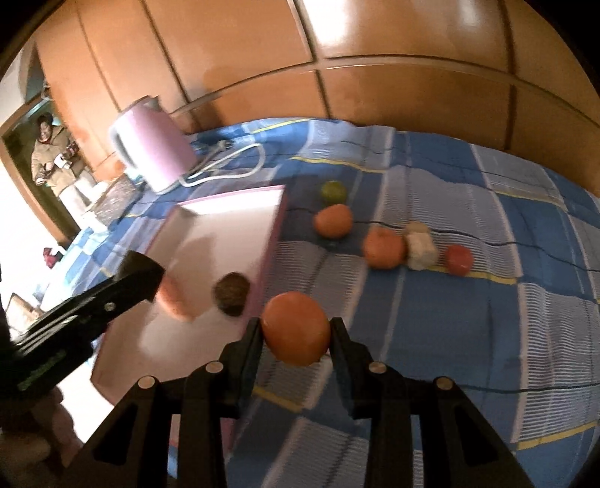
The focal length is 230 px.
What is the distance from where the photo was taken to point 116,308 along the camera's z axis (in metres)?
0.102

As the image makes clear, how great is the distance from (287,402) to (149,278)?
13.1cm

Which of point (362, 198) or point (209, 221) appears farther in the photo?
point (209, 221)

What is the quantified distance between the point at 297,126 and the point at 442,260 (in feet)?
1.292

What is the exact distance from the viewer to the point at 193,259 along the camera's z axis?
278 millimetres

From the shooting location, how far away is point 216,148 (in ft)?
1.712

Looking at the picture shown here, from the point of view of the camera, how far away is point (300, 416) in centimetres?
13.9

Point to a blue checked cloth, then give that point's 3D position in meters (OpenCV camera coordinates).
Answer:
[488,300], at (0.174, 0.035, 0.151)

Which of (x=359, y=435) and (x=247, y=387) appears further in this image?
(x=359, y=435)

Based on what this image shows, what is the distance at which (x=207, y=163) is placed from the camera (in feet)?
1.645

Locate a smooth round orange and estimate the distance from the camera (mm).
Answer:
[295, 329], 104 mm

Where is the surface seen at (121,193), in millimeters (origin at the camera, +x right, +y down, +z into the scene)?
(-494, -195, 496)

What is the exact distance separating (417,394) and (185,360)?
202 mm

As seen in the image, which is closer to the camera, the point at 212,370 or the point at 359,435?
the point at 212,370

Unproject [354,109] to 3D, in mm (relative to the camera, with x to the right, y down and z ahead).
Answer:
(120, -307, 382)

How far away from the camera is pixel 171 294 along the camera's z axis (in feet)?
0.721

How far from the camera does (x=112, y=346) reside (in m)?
0.203

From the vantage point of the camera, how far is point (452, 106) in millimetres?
279

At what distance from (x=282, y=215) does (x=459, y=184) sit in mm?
250
